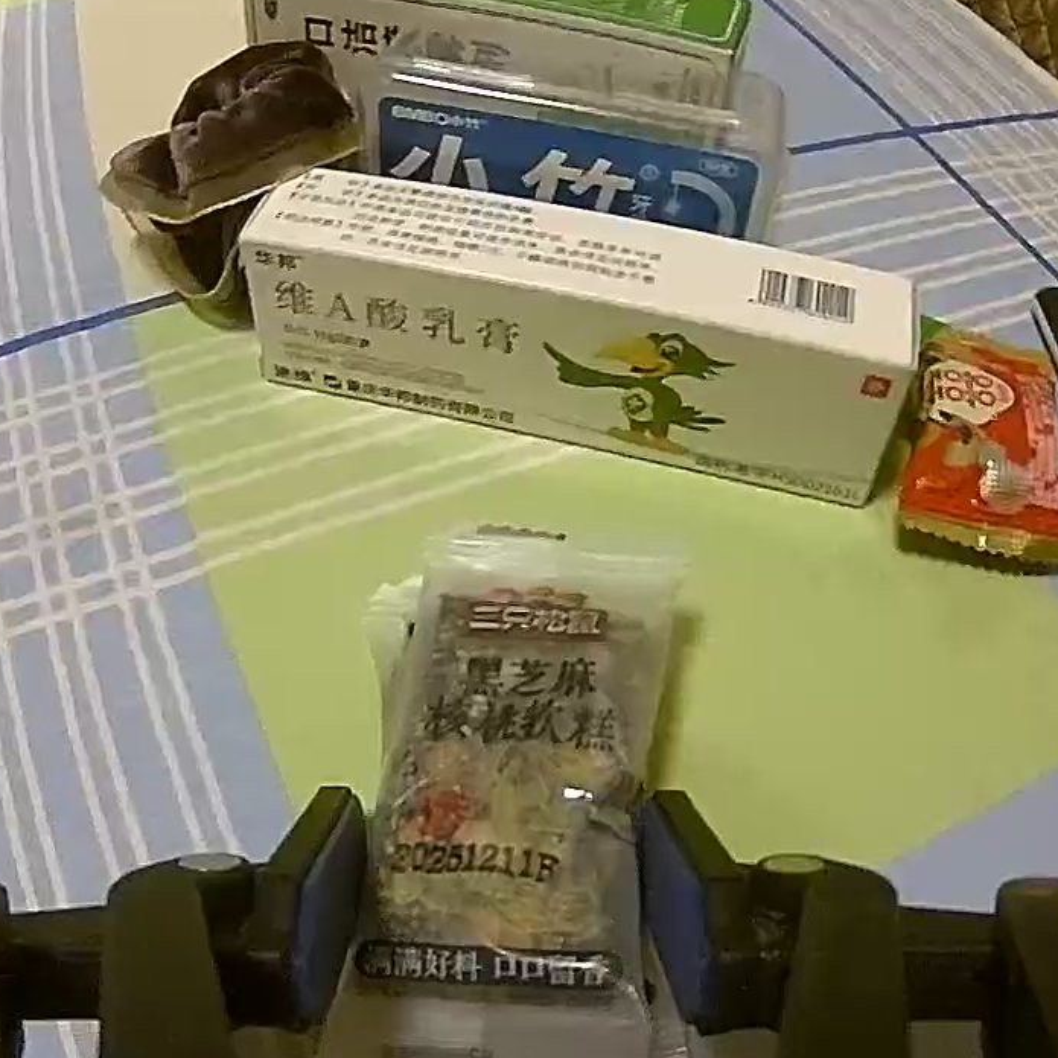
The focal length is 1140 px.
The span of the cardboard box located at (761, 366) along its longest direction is 12.6 centimeters.
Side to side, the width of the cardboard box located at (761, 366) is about 4.4 centimeters.
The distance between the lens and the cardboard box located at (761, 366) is 19.8 centimeters.
